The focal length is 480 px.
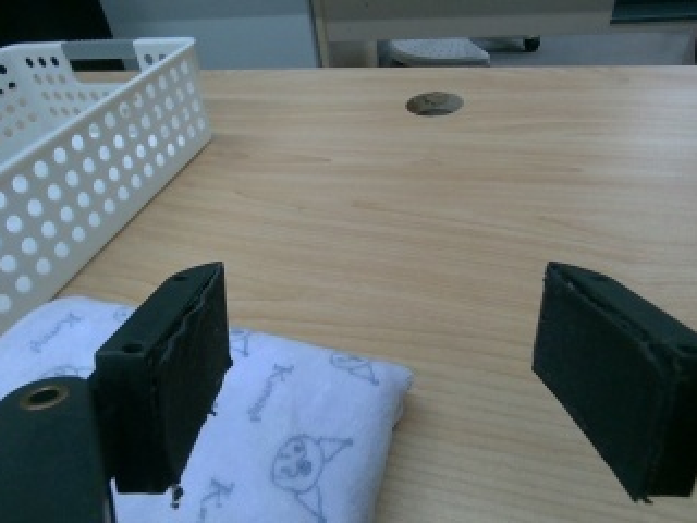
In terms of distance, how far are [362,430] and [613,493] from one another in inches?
3.60

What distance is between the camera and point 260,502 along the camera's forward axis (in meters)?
0.148

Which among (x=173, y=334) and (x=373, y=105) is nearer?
(x=173, y=334)

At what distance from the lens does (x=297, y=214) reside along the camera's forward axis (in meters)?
0.314

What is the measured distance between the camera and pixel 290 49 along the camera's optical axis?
4.769 ft

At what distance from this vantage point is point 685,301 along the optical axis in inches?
8.88

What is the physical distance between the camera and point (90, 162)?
28.7cm

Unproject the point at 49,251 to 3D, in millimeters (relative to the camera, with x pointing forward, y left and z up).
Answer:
(267, 171, 6)

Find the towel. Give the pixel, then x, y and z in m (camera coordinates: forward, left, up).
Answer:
(240, 419), at (0.175, 0.040, -0.059)

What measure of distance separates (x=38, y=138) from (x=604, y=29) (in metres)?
1.343

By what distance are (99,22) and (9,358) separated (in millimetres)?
1483

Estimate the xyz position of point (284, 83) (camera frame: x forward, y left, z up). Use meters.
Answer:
(0.493, 0.067, 0.186)

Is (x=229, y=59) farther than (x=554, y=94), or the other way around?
(x=229, y=59)

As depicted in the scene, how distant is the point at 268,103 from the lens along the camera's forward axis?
0.461m

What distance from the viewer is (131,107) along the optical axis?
0.309 metres

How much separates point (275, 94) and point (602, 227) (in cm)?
33.3

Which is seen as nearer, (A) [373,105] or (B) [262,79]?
(A) [373,105]

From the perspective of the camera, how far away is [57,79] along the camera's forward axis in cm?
42.7
